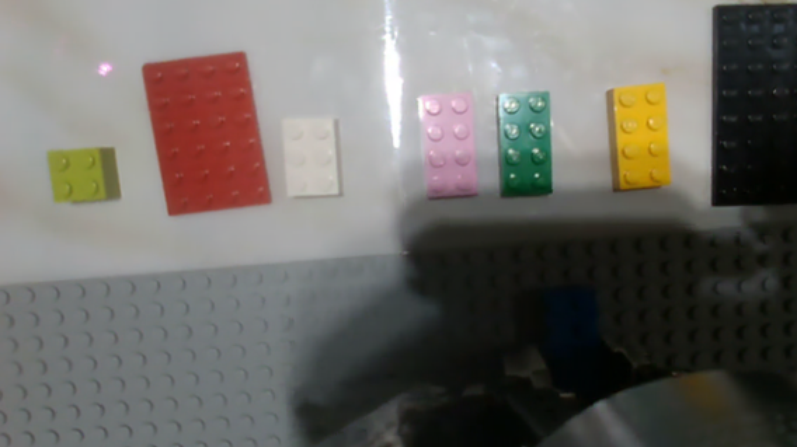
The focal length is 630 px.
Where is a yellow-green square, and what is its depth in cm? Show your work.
Position in the image: (82, 175)
Edge pixels: (82, 149), (86, 202)
Span in the image = √((86 − 82)² + (202 − 149)²) = 53 px
Physical span ≈ 1.6 cm
Depth = focal length × physical span / span in the image = 630 × 1.6 / 53 = 19.0 cm
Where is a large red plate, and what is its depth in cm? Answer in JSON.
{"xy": [206, 132], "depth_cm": 19.7}
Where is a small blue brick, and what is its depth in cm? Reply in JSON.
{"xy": [571, 321], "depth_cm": 20.6}
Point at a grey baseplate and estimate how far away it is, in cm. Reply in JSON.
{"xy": [167, 372], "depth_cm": 20.6}
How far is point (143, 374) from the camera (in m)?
0.206
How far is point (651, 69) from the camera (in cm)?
20.2
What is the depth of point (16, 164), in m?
0.198
